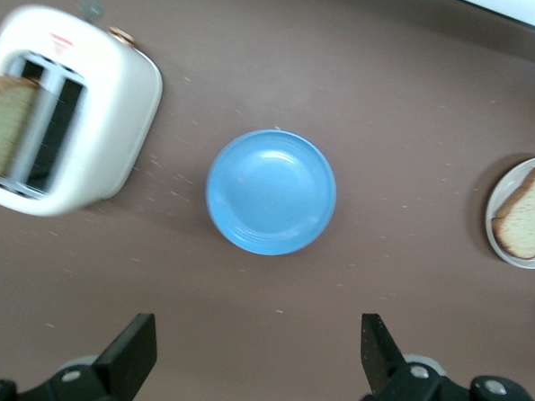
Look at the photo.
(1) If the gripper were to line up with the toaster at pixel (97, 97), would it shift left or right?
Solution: left
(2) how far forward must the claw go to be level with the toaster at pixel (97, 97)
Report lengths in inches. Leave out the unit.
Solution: 8.5
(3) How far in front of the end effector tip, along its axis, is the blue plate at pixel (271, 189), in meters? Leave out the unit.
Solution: 0.393
